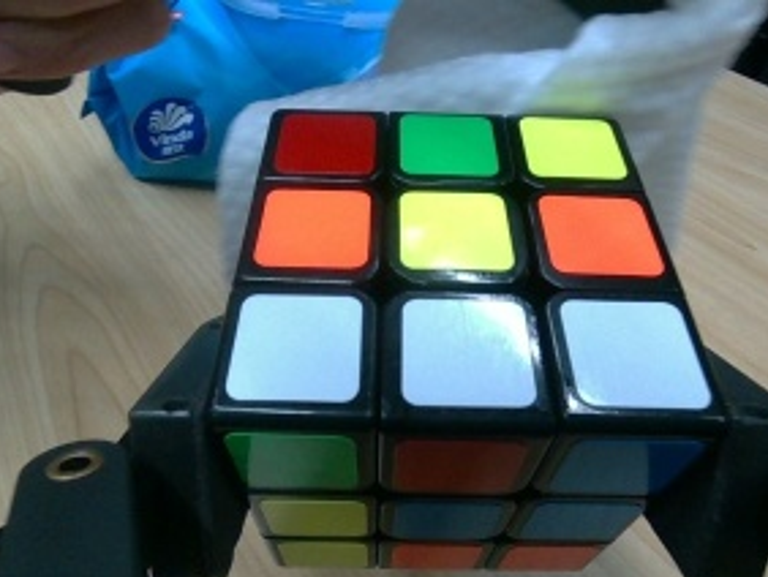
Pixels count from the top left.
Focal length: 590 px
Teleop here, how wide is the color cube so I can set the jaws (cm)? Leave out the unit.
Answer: 5.8
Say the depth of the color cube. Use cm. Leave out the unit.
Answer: 6.7
